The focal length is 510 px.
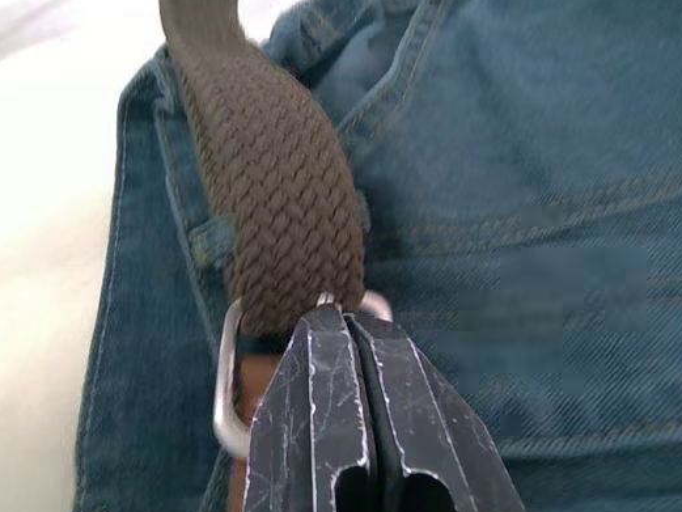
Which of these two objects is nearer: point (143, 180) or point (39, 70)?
point (143, 180)

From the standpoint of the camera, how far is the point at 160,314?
0.142 meters

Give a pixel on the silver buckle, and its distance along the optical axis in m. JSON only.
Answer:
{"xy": [228, 393], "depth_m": 0.103}

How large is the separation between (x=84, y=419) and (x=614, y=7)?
0.241m

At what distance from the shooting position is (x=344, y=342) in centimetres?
7.5

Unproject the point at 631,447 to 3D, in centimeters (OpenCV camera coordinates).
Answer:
(6.4, 4.2, 11.5)

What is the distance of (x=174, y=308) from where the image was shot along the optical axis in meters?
0.144

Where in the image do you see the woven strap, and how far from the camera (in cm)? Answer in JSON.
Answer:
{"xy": [271, 189], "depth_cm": 11.1}

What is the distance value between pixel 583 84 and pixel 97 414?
196mm

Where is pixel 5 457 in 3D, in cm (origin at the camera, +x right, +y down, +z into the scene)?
(-8.9, 5.3, 12.8)

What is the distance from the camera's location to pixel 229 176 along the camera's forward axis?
0.115 meters

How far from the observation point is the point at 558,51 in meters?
0.206

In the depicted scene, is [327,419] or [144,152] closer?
[327,419]

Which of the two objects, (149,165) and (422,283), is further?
(149,165)

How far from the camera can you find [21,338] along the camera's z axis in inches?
5.85

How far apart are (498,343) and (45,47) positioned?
0.799ft

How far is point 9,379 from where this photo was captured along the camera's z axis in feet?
0.462

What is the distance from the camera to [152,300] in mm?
145

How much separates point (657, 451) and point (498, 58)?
0.503 ft
